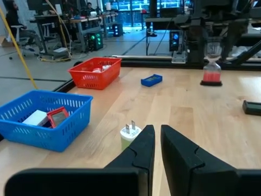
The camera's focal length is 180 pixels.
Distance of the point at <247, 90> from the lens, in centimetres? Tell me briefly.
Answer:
The point at <247, 90> lies at roughly 45.3 centimetres from the camera.
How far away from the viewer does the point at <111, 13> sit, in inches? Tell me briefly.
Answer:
The camera is separated from the point at <111, 13> by 175.7 inches.
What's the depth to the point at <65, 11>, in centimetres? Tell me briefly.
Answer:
The point at <65, 11> lies at roughly 385.0 centimetres from the camera.
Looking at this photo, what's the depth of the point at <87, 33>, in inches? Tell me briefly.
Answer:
Along the camera's viewing axis, the point at <87, 33> is 164.1 inches out.
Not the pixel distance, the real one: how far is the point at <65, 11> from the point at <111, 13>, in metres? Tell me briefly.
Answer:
The real-world distance between the point at <65, 11> and the point at <111, 13> is approximately 1.135 metres.
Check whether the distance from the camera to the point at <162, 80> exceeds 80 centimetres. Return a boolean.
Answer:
false
